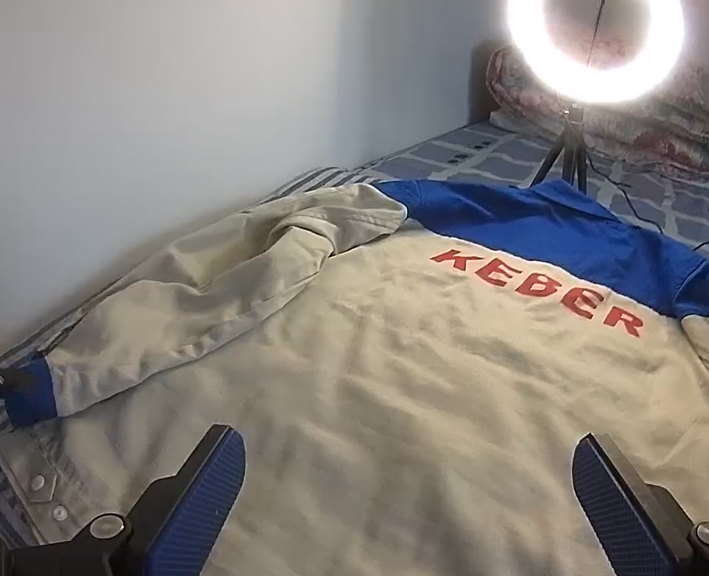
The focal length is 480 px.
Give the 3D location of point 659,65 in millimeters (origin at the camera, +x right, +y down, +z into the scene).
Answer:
(460, -350, 569)

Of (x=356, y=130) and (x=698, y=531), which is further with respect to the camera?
(x=356, y=130)

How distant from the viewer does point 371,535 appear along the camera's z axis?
0.287 metres

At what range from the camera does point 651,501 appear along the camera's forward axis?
0.073 meters

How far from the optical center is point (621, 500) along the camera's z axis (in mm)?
78

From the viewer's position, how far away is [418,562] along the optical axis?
26.9cm

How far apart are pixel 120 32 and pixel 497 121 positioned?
3.590ft

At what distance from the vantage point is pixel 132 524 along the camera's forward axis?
73 millimetres

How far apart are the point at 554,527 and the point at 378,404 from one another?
16.8 cm

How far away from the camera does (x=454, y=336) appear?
0.453 metres

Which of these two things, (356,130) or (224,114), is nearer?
(224,114)

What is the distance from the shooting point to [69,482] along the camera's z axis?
1.020 feet

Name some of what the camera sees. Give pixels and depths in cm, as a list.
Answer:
- jacket (439, 421): 36.3 cm
- bed (696, 195): 98.0 cm

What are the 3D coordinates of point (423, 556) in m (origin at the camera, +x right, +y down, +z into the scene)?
(0.040, 0.173, 0.271)

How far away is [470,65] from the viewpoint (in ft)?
4.141

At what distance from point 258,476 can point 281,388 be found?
86 mm

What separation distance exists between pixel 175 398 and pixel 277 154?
52.5cm

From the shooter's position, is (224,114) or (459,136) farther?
(459,136)
